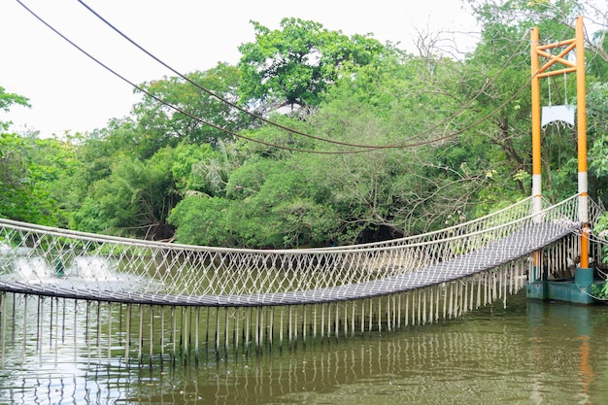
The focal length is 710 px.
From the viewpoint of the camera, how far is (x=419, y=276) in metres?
12.2

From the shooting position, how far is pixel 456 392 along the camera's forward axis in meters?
8.18

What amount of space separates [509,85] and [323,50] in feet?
50.3

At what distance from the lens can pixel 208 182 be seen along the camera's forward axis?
27969 mm

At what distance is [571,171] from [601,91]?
1891 millimetres

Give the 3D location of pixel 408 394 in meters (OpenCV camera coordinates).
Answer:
(1.20, 2.20, 8.15)

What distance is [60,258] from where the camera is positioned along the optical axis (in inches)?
324

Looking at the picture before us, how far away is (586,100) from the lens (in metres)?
14.4

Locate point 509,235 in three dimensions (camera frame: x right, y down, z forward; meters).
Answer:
(3.99, 0.64, 13.84)

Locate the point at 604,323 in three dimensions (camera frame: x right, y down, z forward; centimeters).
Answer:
(507, 205, 1200)

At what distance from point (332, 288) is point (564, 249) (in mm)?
5161

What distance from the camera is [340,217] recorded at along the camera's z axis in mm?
22062

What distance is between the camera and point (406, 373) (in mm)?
9180

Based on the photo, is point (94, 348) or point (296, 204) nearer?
point (94, 348)

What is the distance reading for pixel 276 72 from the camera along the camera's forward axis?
31500mm

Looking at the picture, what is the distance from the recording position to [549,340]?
35.8 feet

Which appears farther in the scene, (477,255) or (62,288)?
(477,255)

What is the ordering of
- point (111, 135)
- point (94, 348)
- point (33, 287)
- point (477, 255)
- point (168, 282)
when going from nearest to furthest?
1. point (33, 287)
2. point (94, 348)
3. point (477, 255)
4. point (168, 282)
5. point (111, 135)

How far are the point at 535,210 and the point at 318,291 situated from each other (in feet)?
18.0

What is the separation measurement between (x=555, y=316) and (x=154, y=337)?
713 cm

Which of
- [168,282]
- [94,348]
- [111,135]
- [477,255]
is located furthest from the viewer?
[111,135]

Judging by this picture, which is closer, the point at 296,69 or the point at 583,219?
the point at 583,219

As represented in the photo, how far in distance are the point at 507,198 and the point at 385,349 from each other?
307 inches
